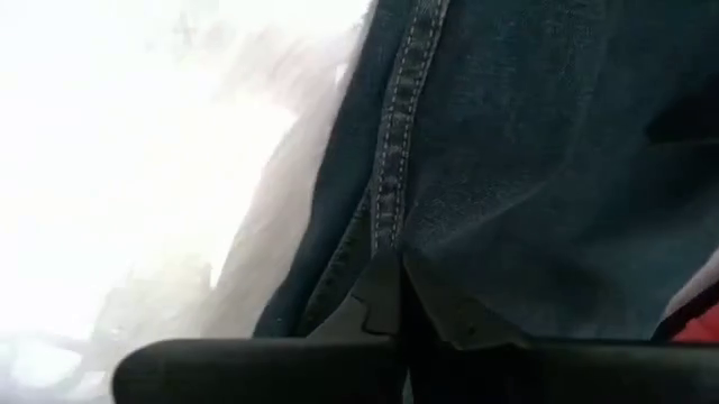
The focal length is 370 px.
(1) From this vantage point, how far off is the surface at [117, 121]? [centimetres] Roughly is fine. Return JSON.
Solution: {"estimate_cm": 13}
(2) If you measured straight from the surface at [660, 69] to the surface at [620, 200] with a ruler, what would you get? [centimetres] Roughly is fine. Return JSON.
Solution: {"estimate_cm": 6}
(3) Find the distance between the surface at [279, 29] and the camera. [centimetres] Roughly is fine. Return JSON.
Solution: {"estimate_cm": 12}
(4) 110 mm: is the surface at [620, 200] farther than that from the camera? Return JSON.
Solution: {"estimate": true}
